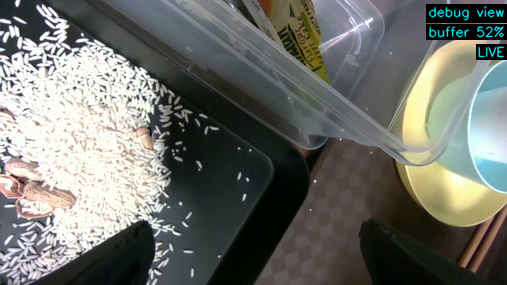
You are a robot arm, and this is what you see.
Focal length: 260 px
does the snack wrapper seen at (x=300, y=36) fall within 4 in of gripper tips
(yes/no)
No
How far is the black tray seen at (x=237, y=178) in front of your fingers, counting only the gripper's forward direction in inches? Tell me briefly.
Around 3.8 in forward.
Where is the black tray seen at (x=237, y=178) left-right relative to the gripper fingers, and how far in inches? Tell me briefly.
Something like 0.5 in to the left.
